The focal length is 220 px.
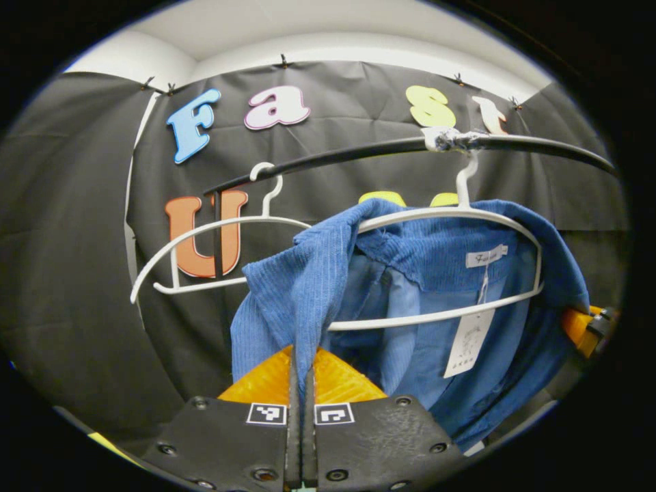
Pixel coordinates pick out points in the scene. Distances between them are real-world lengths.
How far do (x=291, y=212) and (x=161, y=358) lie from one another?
2.775ft

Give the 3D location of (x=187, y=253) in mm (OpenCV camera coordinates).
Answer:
(-419, 25, 559)

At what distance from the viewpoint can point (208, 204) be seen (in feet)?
1.817

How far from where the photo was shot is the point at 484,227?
0.534 feet

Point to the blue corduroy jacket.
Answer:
(305, 287)

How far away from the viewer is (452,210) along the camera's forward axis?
5.66 inches

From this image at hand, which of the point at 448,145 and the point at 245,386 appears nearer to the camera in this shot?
the point at 245,386

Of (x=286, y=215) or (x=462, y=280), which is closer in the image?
(x=462, y=280)

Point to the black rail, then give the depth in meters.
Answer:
(347, 153), 0.203 meters

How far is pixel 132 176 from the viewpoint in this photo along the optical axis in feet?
1.647

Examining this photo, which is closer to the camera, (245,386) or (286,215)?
(245,386)

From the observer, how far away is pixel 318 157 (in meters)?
0.220

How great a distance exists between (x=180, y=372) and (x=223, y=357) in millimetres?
284

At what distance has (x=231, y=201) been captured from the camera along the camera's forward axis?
1.792ft

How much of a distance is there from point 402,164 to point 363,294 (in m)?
0.524

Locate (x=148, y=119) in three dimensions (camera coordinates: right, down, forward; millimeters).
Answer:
(-691, -597, 502)

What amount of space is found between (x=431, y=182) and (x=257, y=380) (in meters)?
0.640

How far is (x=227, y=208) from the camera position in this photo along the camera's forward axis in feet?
1.796

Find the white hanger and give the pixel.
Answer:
(449, 212)

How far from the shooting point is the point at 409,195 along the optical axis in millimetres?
556
